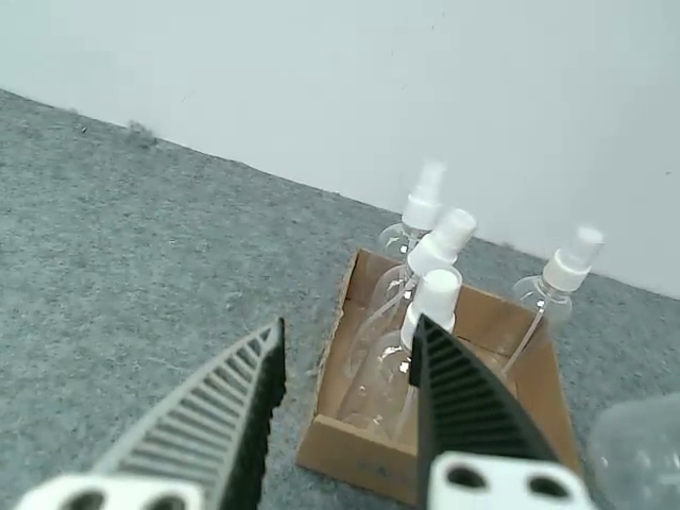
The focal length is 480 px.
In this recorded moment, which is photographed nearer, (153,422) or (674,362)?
(153,422)

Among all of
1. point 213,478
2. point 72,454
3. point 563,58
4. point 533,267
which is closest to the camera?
point 213,478

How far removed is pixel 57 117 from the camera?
1.563ft

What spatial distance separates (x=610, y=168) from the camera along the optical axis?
47.1cm

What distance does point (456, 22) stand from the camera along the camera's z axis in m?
0.405

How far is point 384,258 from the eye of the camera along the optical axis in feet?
1.173

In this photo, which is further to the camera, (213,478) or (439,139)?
(439,139)

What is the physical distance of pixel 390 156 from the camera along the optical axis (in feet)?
1.596

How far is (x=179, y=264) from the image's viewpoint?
371 millimetres

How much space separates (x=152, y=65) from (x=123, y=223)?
167mm

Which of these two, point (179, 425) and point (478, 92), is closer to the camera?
point (179, 425)

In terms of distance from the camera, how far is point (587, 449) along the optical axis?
35.0 centimetres

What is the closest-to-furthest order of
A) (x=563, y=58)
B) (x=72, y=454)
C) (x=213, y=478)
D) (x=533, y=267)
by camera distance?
(x=213, y=478) < (x=72, y=454) < (x=563, y=58) < (x=533, y=267)

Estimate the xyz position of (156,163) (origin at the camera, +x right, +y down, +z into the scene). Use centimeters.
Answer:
(-17.5, -9.1, 46.6)

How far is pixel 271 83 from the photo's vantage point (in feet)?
1.484

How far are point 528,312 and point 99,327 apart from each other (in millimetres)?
299

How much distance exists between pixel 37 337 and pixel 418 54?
1.196ft

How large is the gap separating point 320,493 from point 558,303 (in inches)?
7.44

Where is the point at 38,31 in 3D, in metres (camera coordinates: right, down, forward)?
(-0.278, -0.209, 0.443)

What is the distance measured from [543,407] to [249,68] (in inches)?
14.78

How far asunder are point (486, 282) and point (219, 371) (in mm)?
409

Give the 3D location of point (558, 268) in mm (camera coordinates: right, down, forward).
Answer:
(135, 7, 294)

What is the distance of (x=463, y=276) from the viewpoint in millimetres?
471
